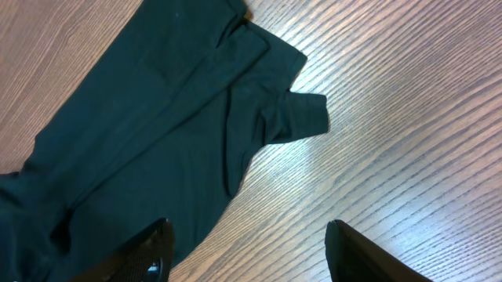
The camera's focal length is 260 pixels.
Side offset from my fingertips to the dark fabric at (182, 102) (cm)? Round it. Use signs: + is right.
-8
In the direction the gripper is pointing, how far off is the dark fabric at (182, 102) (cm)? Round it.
23
